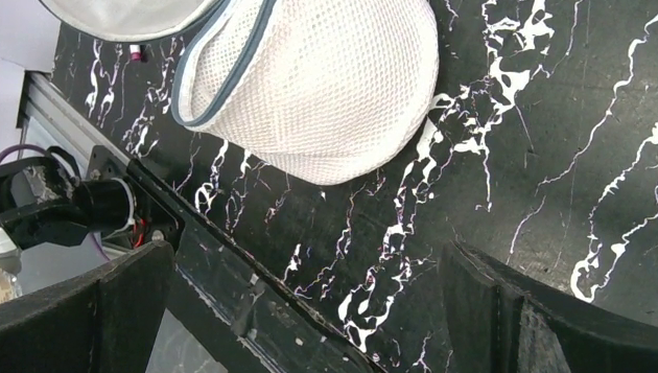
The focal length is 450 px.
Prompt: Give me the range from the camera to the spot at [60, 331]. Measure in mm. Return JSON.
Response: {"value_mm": 82}

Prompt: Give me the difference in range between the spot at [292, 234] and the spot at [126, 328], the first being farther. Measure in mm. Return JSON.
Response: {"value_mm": 302}

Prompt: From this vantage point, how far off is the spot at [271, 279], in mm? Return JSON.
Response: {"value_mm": 438}

